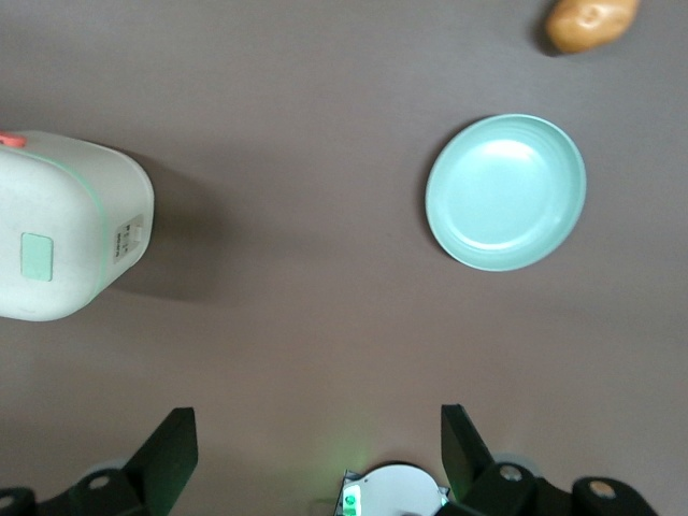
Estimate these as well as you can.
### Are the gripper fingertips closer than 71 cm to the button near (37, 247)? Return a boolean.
true

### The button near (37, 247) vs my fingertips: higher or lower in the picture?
higher

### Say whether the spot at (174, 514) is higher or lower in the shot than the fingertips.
lower

